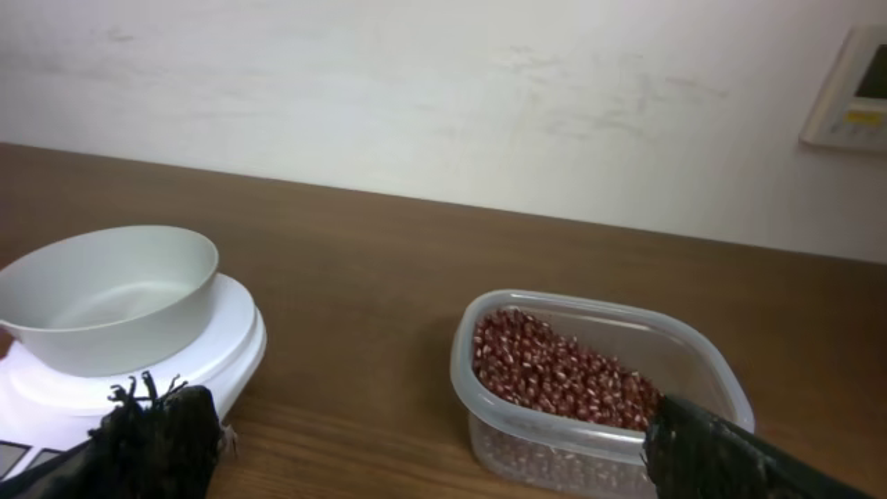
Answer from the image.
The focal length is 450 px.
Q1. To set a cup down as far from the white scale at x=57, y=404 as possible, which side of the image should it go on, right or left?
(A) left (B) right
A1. B

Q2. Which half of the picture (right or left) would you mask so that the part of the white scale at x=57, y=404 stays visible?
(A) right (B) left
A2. A

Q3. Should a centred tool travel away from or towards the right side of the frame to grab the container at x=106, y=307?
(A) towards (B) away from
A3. B

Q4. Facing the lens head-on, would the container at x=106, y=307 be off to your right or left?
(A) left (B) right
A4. B

